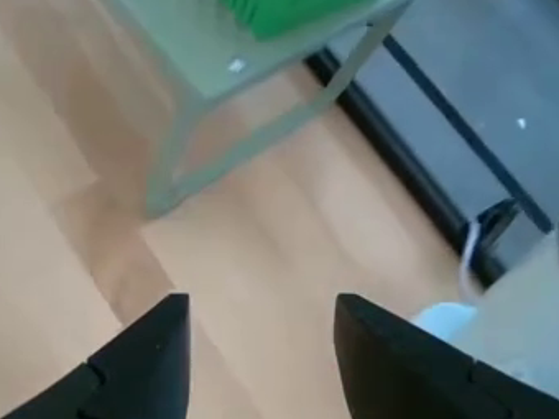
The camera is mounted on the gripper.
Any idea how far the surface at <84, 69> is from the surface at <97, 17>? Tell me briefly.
Close to 6.0 centimetres.
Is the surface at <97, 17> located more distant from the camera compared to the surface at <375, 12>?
yep
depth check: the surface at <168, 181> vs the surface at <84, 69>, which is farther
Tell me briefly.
Farther: the surface at <84, 69>
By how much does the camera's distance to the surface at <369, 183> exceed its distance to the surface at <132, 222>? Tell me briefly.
Roughly 11.0 centimetres farther from the camera.
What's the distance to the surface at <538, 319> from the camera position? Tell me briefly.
Somewhere near 31.0 centimetres.
